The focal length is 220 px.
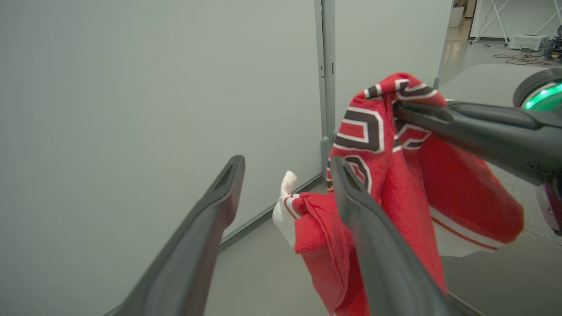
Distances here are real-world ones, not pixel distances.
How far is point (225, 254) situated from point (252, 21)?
715 mm

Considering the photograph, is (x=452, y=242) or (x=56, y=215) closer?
(x=452, y=242)

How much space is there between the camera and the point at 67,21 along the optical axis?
31.5cm

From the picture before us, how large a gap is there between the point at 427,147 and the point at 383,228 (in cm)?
10.0

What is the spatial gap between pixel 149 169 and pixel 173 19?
0.325 metres

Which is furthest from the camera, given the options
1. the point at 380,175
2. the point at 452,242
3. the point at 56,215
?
the point at 56,215

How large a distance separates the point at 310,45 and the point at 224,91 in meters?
0.306

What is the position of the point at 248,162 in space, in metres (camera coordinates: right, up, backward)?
(-0.100, -0.040, -0.651)

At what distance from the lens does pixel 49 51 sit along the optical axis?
316 mm

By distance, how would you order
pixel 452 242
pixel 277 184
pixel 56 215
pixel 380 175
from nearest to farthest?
1. pixel 380 175
2. pixel 452 242
3. pixel 56 215
4. pixel 277 184

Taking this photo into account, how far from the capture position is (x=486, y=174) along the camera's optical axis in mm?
132

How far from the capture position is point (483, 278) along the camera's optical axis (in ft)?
1.207

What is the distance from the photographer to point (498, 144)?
0.352 ft

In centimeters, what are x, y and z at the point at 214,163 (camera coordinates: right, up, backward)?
(-18.3, -3.7, -58.2)

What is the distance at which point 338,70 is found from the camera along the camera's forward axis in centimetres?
74.1

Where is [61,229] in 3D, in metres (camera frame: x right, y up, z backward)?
(-0.459, -0.168, -0.416)

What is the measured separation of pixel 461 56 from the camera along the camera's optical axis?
265.7cm

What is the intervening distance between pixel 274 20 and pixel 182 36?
0.236 metres

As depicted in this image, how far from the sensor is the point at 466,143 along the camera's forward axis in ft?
0.384

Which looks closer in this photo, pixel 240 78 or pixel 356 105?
pixel 356 105

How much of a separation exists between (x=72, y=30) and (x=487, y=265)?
0.810 m

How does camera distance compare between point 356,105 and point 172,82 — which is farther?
point 172,82

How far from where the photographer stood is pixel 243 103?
1.883ft
